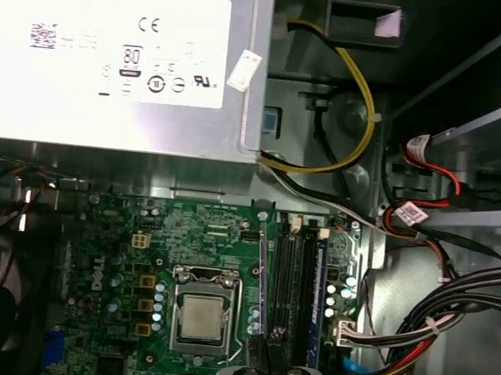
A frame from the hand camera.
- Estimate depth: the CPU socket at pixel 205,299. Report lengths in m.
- About 0.262 meters from the camera.
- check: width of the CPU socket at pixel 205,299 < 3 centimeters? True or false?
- false
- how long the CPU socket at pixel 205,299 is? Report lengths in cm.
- That's around 6.5 centimeters.
